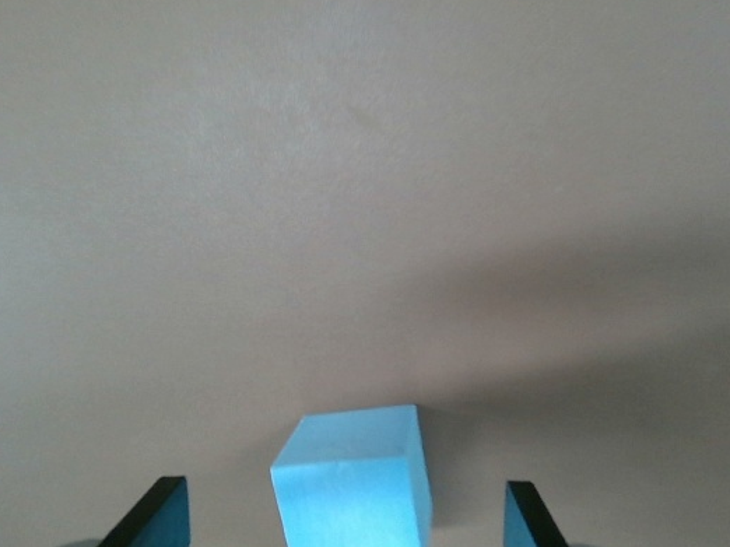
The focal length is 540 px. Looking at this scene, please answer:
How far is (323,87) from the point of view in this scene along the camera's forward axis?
265mm

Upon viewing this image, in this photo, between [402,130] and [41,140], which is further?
[41,140]

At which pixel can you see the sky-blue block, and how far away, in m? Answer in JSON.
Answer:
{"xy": [353, 495], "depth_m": 0.215}

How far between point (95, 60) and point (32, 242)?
10.2 centimetres

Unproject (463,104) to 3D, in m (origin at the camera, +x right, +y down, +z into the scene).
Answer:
(0.047, -0.079, 0.256)

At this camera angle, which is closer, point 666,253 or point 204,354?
point 666,253

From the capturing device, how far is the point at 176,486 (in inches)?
5.66

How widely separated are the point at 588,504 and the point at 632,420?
0.168ft

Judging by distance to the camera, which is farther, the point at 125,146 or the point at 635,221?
the point at 125,146

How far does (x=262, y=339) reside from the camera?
28.6 cm

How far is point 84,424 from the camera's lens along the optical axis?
1.012ft

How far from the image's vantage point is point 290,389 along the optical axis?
0.946 ft

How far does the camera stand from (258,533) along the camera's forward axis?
30.3 cm

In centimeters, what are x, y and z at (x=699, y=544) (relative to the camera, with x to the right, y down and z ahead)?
(17.5, 14.1, 26.7)

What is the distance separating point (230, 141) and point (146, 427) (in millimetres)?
164

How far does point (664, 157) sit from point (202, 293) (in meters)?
0.236

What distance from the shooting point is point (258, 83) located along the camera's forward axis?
26.9cm

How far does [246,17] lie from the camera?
0.870 ft
